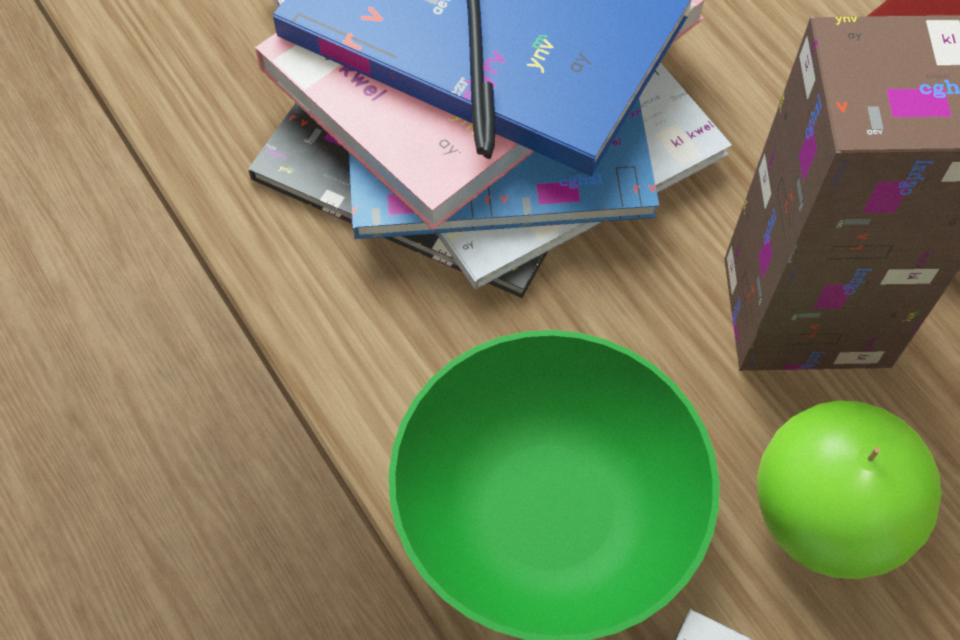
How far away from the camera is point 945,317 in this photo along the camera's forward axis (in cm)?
64.5

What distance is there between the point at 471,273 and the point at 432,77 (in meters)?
0.099

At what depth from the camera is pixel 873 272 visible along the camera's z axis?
21.43 inches

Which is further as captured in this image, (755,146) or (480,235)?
(755,146)

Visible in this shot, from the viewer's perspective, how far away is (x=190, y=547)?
5.095ft

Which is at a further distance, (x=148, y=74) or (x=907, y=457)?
(x=148, y=74)

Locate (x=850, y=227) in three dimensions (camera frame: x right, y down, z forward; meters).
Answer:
(0.150, -0.037, 0.511)

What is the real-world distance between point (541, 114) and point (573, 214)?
5.5cm

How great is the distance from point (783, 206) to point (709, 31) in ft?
0.739

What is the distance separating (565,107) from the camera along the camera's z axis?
0.621 m

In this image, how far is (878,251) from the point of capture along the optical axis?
1.734 feet

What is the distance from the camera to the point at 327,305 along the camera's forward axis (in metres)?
0.644

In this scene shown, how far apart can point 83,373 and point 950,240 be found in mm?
1349

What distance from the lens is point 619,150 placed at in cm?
65.3

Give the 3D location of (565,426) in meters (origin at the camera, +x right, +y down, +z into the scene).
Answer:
(0.041, 0.051, 0.608)

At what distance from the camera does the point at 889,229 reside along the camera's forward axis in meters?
0.513

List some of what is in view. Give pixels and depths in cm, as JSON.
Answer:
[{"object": "book", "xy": [529, 59], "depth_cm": 63.5}, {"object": "box", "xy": [852, 198], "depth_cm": 49.2}]

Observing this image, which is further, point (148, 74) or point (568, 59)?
point (148, 74)
